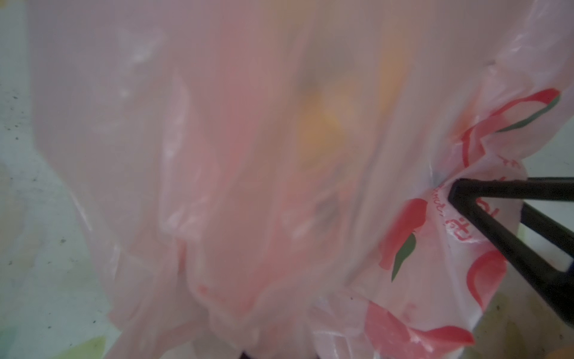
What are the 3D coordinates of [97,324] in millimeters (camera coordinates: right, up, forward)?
(-108, -83, 119)

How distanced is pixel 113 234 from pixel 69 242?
24mm

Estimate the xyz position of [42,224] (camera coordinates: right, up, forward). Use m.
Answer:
(-0.142, -0.028, 0.119)

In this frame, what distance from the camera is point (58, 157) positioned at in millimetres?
122

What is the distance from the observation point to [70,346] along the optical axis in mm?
115

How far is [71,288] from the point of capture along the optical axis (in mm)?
118

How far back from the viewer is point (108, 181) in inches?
4.99

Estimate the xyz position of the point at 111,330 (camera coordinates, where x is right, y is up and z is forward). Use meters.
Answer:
(-0.101, -0.087, 0.120)

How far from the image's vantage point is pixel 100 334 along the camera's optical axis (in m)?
0.119

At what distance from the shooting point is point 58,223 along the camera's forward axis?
12.1 centimetres

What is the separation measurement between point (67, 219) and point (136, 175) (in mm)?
45

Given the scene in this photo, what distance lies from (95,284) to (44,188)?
0.203ft

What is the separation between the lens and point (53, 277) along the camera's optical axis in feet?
0.385

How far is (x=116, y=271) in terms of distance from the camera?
4.88 inches

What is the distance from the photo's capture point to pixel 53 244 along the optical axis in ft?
0.391
